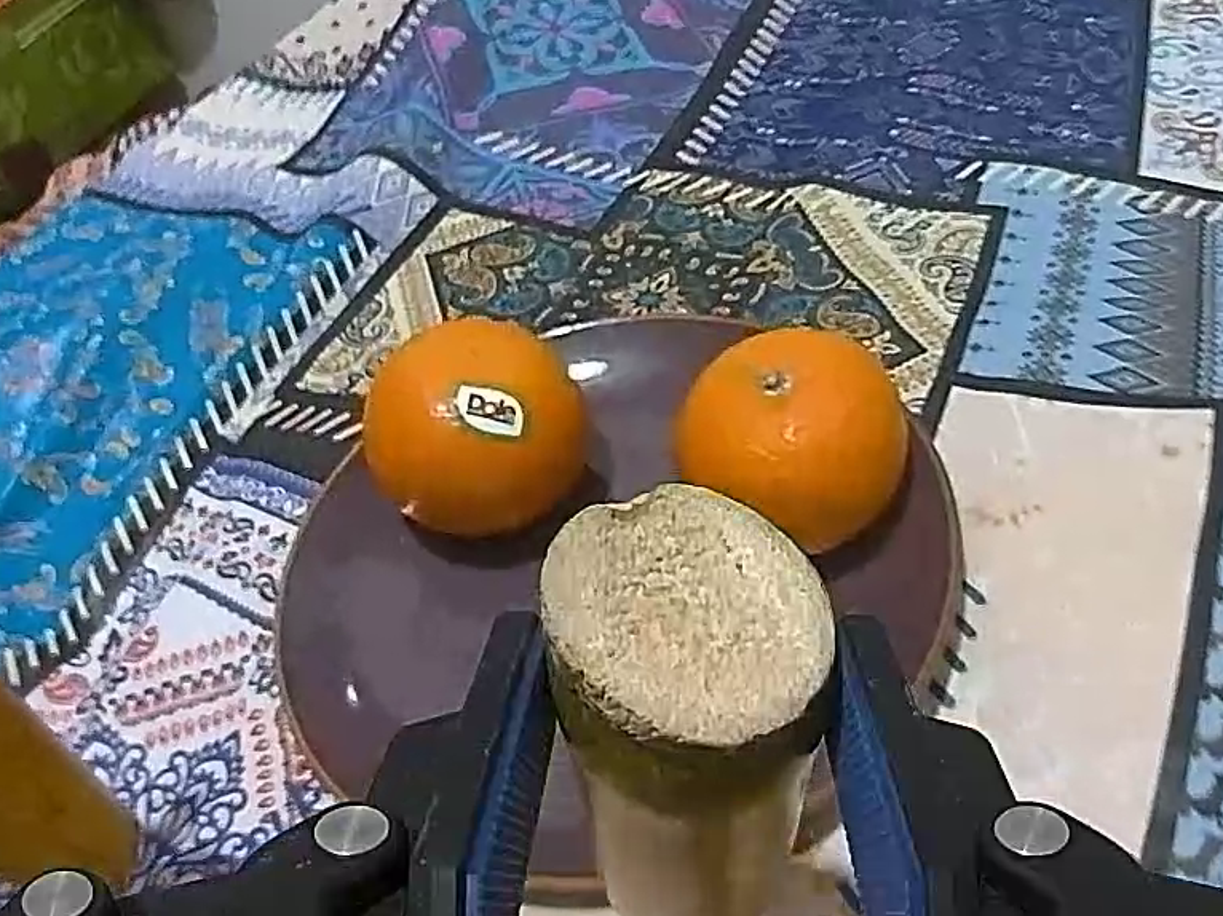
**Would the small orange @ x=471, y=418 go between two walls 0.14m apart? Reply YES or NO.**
YES.

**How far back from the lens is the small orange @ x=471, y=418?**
0.263m.

